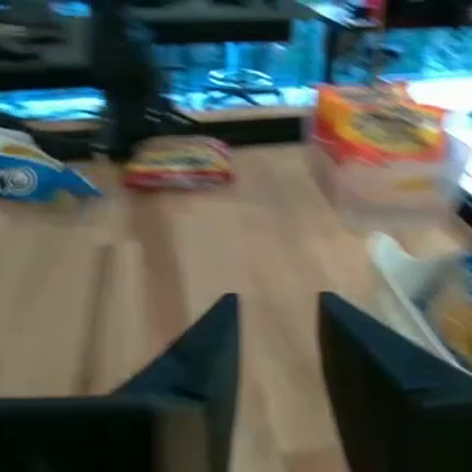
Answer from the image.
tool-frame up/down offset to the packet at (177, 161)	4 cm down
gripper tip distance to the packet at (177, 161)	44 cm
